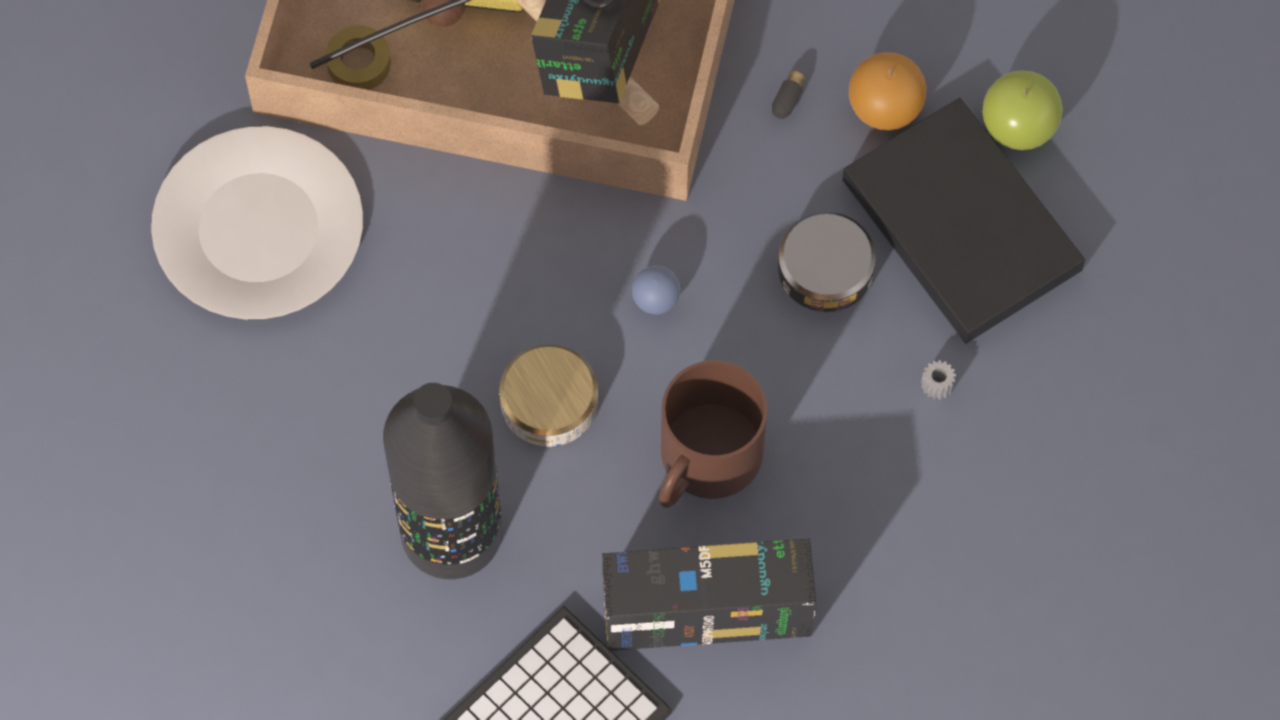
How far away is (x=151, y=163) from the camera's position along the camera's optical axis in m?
3.240

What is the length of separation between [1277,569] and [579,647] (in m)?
0.603

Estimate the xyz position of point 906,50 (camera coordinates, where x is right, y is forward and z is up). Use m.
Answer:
(0.242, 3.283, 0.281)

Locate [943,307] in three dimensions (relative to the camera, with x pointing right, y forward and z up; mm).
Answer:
(267, 3174, 46)

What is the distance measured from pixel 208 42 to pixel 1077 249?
0.808 meters

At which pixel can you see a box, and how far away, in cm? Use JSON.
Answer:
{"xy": [708, 594], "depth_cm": 298.9}

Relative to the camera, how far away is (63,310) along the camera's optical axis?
3.187 m

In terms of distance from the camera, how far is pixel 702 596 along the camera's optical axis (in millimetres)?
2989

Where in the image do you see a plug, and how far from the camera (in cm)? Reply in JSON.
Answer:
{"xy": [788, 95], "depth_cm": 324.5}

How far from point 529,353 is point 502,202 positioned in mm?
166

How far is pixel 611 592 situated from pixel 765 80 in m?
0.545

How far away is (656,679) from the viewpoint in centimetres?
306.1

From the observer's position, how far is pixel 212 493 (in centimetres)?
312.3

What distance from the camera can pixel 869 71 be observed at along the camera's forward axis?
3209mm

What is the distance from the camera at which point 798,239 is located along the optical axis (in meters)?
3.175

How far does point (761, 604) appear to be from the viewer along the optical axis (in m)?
2.986
